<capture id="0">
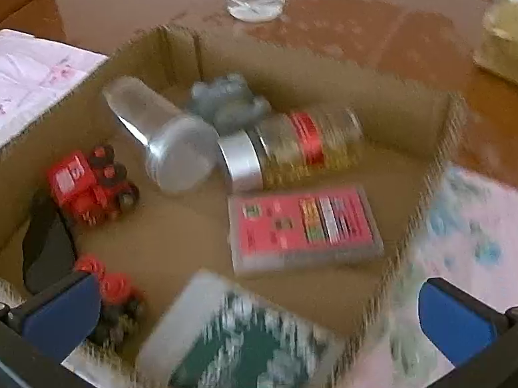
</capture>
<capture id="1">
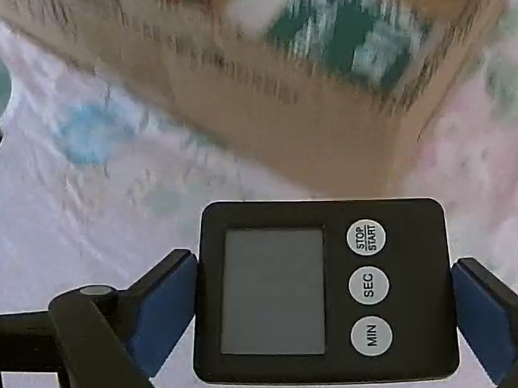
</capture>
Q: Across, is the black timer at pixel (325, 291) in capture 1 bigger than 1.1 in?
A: Yes.
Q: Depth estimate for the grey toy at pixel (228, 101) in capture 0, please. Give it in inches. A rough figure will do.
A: 14 in or so.
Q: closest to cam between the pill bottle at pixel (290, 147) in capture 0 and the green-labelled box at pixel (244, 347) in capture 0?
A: the green-labelled box
